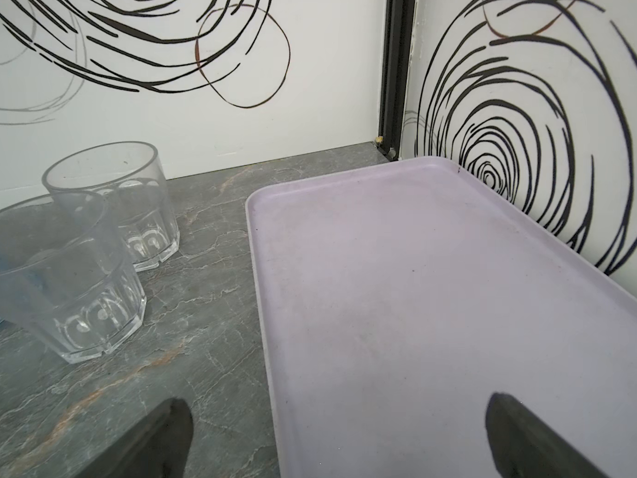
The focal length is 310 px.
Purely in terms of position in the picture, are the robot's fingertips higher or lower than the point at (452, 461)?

higher

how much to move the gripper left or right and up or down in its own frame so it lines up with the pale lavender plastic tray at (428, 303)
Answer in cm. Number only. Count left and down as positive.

-7.7, 7.4

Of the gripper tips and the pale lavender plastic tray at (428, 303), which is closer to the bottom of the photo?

the gripper tips

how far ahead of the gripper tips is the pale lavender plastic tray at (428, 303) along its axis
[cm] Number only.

13.9

